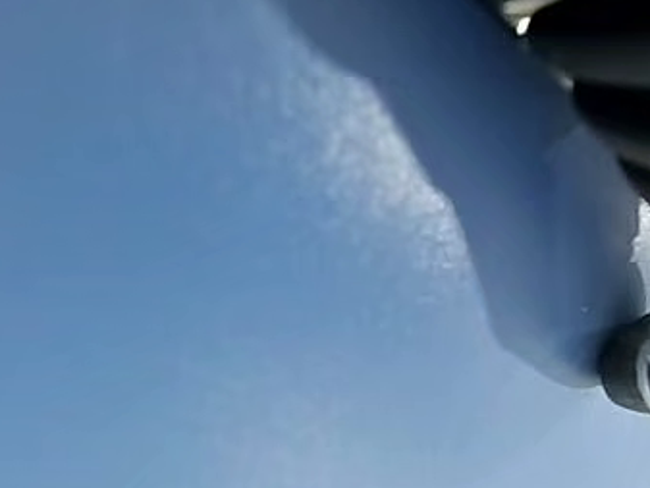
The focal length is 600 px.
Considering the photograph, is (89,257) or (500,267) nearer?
(89,257)

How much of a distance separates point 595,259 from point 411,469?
4.9 centimetres

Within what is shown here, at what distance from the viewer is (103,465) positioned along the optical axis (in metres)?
0.075

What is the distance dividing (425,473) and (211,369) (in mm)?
46

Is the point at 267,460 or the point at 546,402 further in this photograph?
the point at 546,402

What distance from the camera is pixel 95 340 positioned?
0.071 metres

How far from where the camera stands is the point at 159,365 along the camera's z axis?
7.4 cm

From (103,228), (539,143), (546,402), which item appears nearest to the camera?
(103,228)

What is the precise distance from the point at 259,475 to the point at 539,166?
0.061 m

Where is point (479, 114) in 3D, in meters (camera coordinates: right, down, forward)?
(0.021, -0.017, 0.081)

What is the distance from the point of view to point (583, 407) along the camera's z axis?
0.115 metres

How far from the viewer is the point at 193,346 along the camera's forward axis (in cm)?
7.5

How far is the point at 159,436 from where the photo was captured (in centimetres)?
7.7

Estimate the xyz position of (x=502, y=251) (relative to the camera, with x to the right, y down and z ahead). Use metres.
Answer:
(0.027, 0.001, 0.090)

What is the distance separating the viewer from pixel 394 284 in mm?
83

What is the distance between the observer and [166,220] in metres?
0.069

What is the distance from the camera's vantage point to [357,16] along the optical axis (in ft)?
0.229

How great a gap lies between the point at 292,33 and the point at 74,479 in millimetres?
56

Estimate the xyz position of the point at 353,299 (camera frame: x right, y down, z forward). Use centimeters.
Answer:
(0.4, 0.8, 8.1)

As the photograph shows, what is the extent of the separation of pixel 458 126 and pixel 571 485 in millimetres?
90

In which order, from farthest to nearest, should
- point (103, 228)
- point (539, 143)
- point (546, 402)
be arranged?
point (546, 402), point (539, 143), point (103, 228)

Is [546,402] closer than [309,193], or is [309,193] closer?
[309,193]
